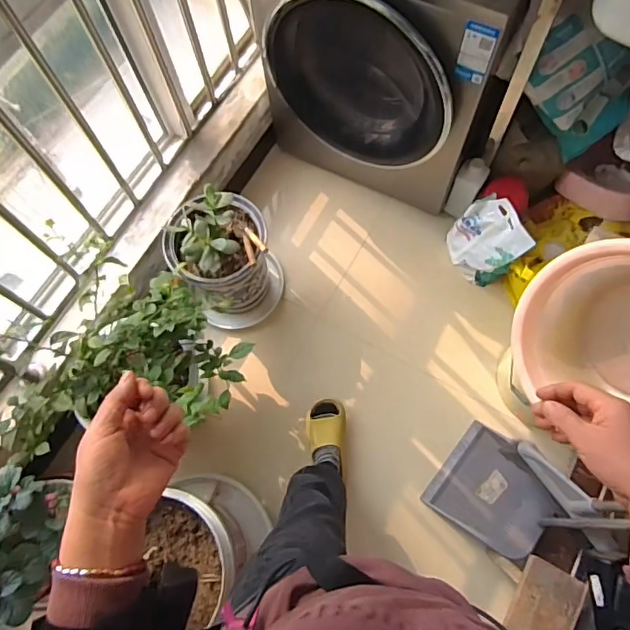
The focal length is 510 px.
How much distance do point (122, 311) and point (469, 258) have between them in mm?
910

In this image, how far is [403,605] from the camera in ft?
1.250

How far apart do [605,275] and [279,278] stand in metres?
0.849

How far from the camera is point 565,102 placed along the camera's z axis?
1.146 m

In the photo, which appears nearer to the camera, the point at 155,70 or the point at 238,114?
the point at 155,70

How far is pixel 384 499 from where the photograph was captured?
4.313 feet

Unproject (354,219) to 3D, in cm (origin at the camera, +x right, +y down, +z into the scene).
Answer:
(12.0, -29.5, 156.5)

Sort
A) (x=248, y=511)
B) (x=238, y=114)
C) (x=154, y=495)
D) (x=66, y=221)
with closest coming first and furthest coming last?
(x=154, y=495), (x=66, y=221), (x=248, y=511), (x=238, y=114)

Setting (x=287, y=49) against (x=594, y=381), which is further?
(x=287, y=49)

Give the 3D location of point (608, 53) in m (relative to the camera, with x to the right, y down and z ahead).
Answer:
(0.624, -0.554, 1.075)

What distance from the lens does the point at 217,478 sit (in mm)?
1312

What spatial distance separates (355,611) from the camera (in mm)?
353

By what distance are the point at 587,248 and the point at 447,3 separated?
20.78 inches

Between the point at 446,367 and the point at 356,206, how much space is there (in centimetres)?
56.1

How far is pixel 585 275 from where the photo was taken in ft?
3.232

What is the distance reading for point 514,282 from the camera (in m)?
1.353

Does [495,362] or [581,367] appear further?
[495,362]

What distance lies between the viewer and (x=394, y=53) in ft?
3.655

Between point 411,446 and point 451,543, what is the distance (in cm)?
24.8

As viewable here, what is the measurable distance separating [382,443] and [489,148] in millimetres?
837

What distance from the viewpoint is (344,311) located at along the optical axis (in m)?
1.487

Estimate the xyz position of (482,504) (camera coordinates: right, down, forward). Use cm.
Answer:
(42.0, 47.4, 127.0)

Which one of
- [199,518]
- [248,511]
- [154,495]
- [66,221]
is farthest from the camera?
[248,511]
